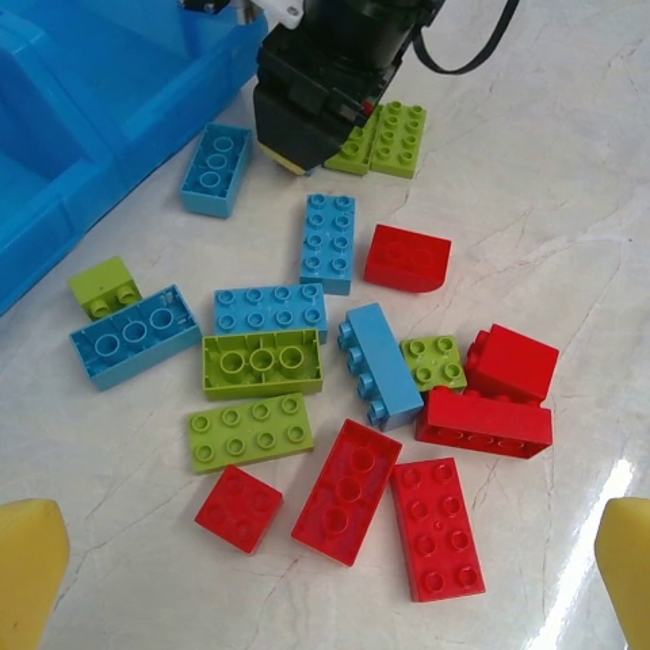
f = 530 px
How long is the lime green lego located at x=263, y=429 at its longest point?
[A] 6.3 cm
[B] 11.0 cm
A
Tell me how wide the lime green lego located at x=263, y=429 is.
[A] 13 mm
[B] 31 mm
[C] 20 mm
B
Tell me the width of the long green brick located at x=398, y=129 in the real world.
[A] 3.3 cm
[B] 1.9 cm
A
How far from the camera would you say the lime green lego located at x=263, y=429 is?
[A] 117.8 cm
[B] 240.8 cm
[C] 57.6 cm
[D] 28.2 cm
D
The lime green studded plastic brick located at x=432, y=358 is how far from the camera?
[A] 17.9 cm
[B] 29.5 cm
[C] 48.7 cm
B
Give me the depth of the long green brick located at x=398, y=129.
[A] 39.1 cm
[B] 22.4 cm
A
